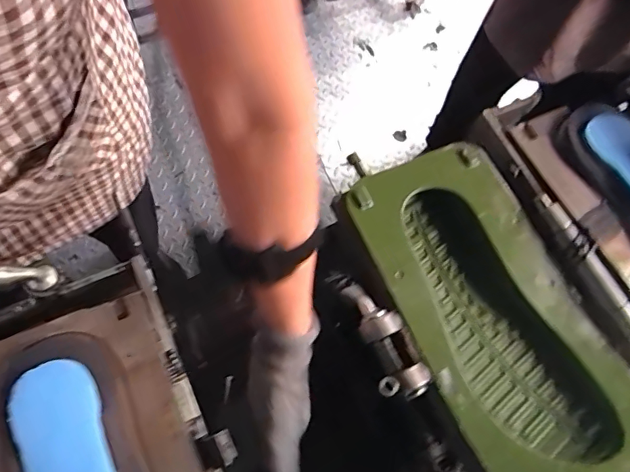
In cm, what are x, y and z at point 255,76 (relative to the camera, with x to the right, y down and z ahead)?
(-3.9, -10.1, 30.3)

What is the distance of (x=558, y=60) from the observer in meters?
1.010

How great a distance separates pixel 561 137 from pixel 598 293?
0.174 meters

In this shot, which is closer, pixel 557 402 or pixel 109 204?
pixel 557 402

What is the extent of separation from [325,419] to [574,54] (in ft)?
2.860

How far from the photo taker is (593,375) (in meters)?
0.494

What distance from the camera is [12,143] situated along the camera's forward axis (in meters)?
0.332

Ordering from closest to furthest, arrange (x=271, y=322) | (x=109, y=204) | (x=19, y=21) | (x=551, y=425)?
(x=19, y=21) < (x=271, y=322) < (x=551, y=425) < (x=109, y=204)

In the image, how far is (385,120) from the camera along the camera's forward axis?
1.564 m

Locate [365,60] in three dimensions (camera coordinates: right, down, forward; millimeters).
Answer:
(159, -587, 1636)

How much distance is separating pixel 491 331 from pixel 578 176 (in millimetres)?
193

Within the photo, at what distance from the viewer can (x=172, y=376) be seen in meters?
0.440

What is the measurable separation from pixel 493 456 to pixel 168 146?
0.639 metres

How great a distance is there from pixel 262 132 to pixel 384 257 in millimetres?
211

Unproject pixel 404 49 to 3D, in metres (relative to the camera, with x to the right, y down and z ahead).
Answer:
(0.295, -0.642, 1.697)

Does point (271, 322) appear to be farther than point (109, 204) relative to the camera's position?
No

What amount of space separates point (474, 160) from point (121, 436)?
17.31 inches

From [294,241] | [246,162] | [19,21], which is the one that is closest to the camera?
[19,21]

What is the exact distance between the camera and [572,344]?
0.505 meters

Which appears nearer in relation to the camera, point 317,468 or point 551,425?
point 551,425

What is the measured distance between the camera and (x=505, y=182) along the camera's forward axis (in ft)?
1.804

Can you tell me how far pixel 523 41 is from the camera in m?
1.017

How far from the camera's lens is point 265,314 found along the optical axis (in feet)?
1.468
